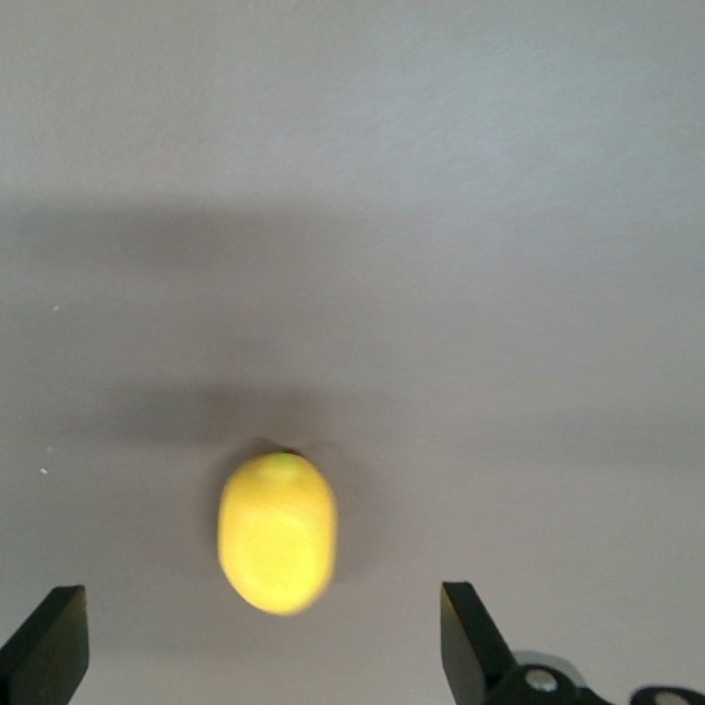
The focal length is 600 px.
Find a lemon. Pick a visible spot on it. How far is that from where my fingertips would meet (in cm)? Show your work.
Where the fingertips would meet: at (264, 593), depth ≈ 16.4 cm
Lemon: at (278, 531), depth ≈ 28.8 cm
Ahead = object depth − fingertip depth = 28.8 − 16.4 = 12.4 cm
Right of the fingertips ≈ -0.1 cm
Down from the fingertips ≈ 1.5 cm
Total distance = √(ahead² + right² + down²) = √(12.4² + (-0.1)² + 1.5²) = 12.5 cm
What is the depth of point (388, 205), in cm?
29.5
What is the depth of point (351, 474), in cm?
34.1
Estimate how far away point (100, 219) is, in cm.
30.3
